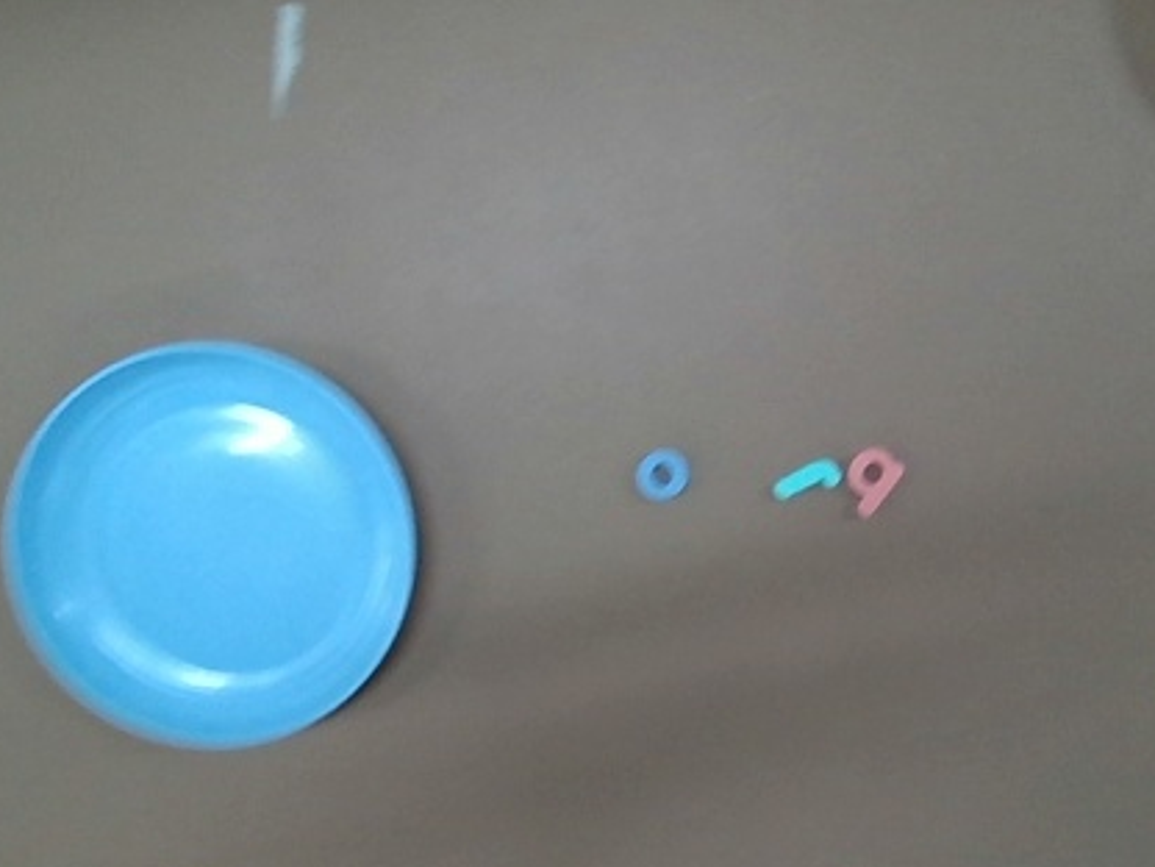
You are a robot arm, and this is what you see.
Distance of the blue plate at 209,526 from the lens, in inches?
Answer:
approx. 21.3 inches
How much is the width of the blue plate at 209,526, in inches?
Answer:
approx. 7.8 inches
